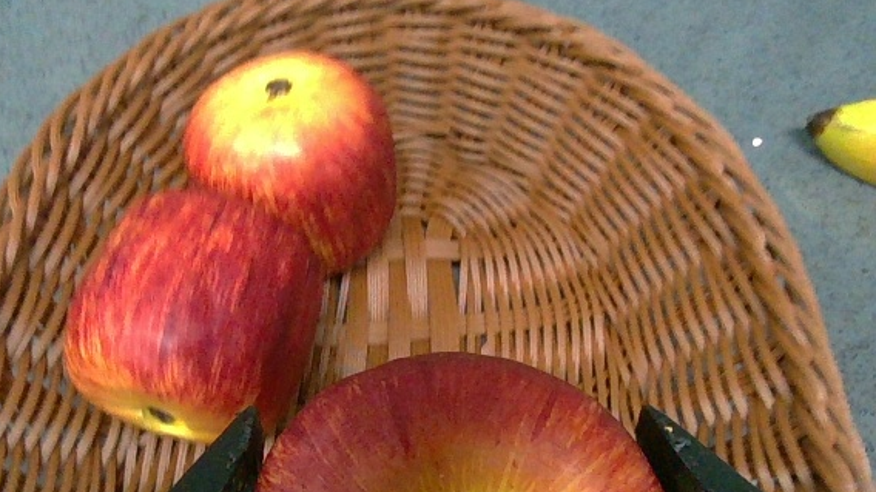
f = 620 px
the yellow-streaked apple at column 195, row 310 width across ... 6 centimetres
